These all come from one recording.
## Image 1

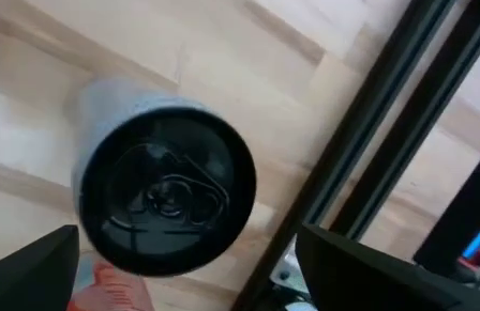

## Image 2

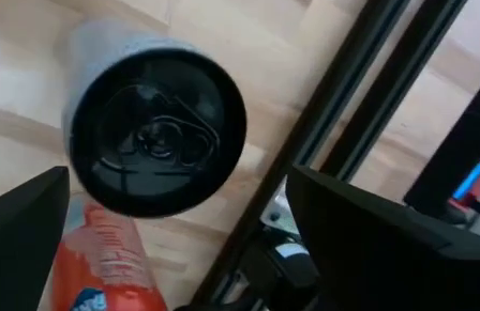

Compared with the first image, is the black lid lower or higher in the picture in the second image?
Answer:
higher
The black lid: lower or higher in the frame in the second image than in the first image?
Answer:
higher
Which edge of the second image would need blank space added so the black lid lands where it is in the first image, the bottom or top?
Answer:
top
